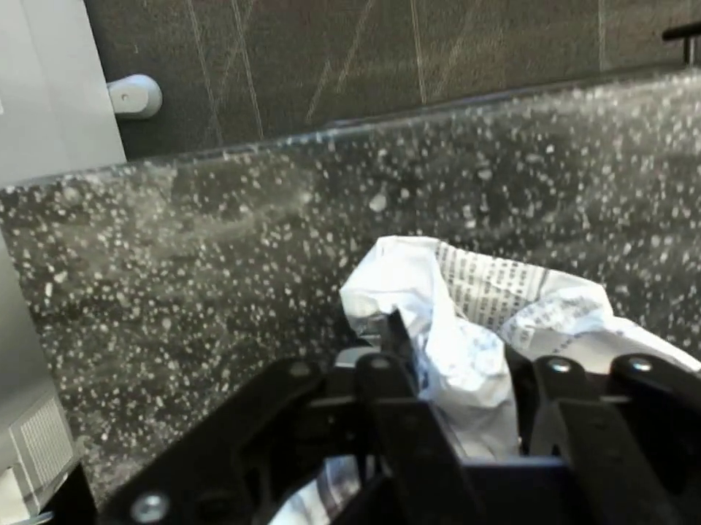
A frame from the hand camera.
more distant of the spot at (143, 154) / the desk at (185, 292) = The spot at (143, 154).
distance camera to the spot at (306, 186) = 16.8 cm.
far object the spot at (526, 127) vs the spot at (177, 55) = The spot at (177, 55).
